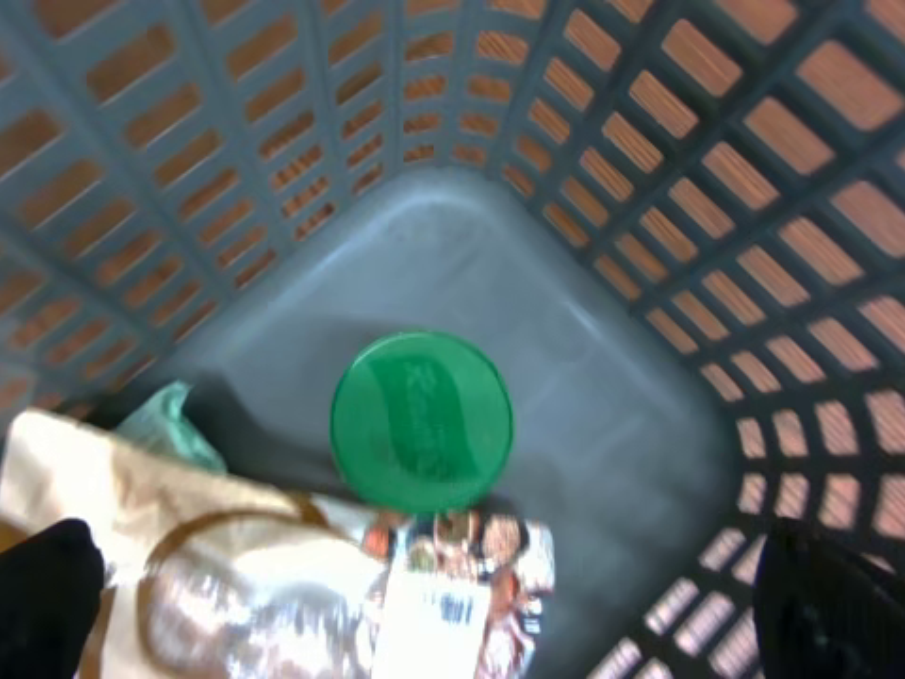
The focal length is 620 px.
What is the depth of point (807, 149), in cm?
17.3
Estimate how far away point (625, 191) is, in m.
0.242
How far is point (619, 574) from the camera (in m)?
0.281
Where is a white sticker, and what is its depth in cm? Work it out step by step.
Pixel: (436, 606)
Edge pixels: (384, 622), (482, 641)
Size in the image = √((482 - 384)² + (641 - 622)²) = 100 px
Actual size ≈ 3.9 cm
Depth = focal length × actual size / size in the image = 620 × 3.9 / 100 = 24.2 cm
